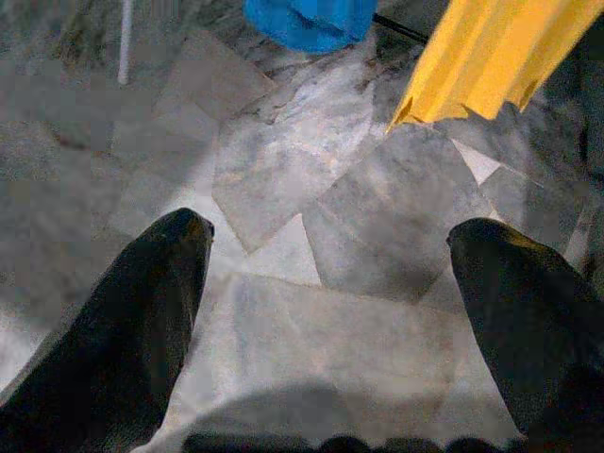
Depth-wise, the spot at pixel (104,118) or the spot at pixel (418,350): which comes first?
The spot at pixel (418,350), by the look of it.
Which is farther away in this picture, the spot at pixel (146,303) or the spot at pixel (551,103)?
The more distant is the spot at pixel (551,103).
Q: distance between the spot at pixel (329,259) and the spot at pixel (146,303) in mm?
Around 703 mm.
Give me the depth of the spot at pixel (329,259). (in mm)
Roughly 761 mm.
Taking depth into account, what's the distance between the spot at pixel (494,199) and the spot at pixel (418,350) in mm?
About 405 mm apart.
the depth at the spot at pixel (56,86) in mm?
896 mm, roughly.
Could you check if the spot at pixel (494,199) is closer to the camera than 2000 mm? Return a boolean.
true
